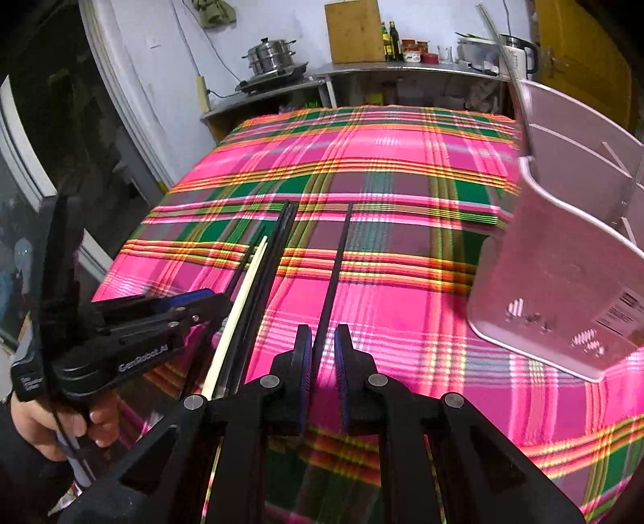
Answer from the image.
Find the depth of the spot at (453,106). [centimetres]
102.7
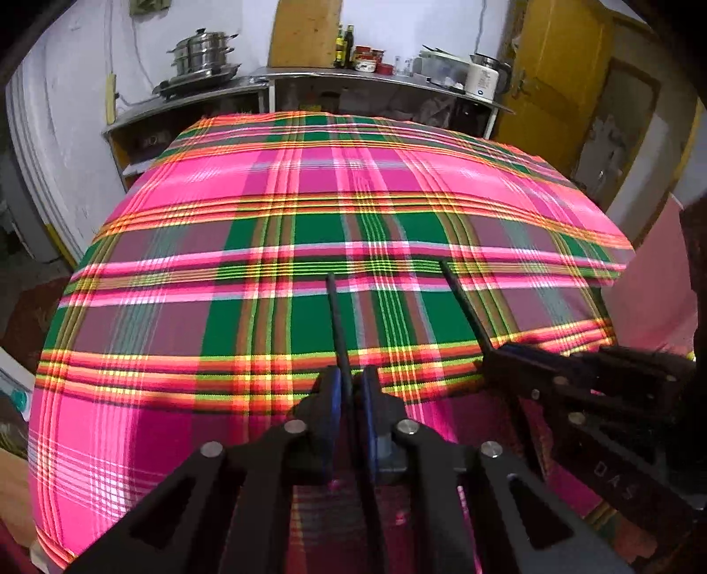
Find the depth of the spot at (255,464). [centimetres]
6.1
